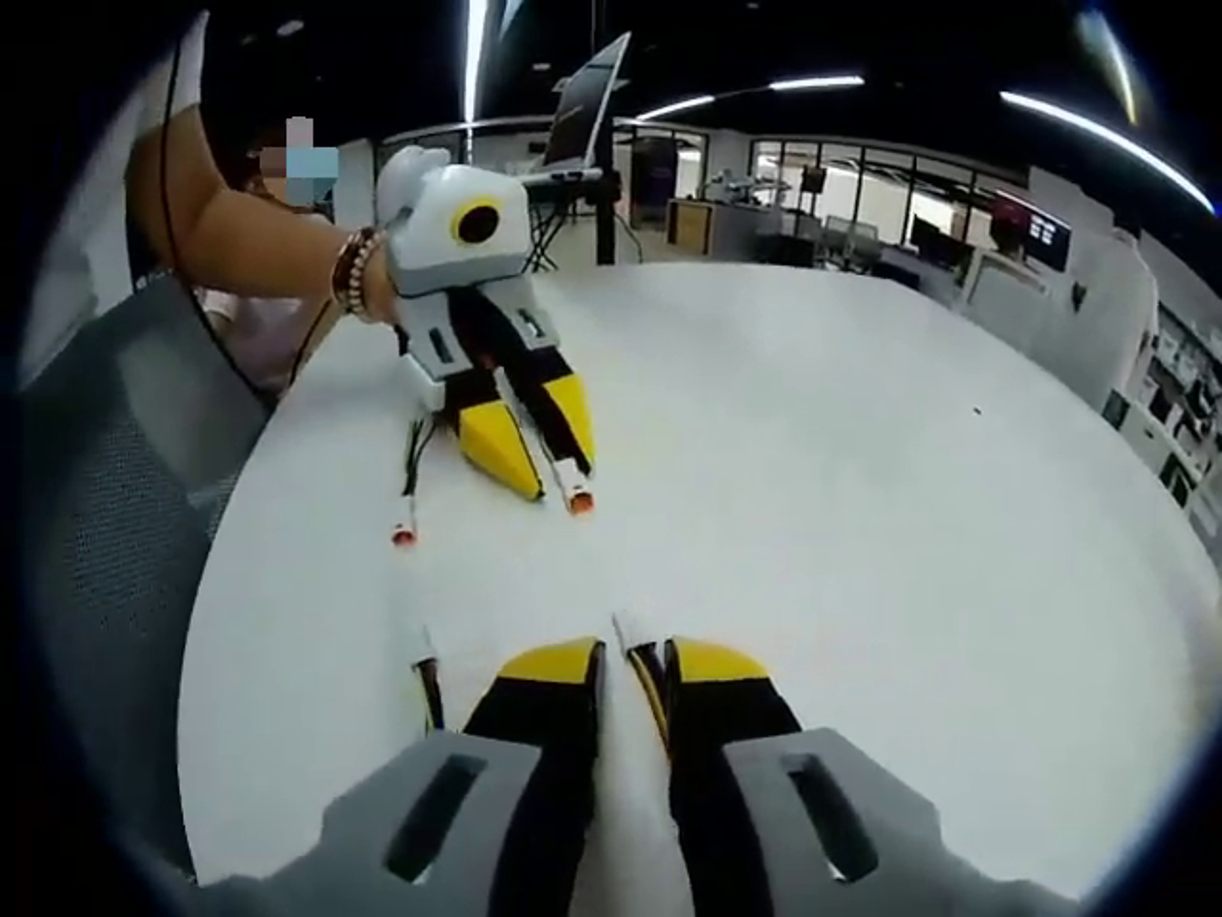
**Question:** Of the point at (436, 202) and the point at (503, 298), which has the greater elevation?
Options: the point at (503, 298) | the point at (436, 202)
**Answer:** the point at (436, 202)

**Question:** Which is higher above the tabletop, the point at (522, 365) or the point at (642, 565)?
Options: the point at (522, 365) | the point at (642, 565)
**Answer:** the point at (522, 365)

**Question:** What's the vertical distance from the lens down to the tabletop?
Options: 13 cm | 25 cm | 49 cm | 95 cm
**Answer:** 13 cm

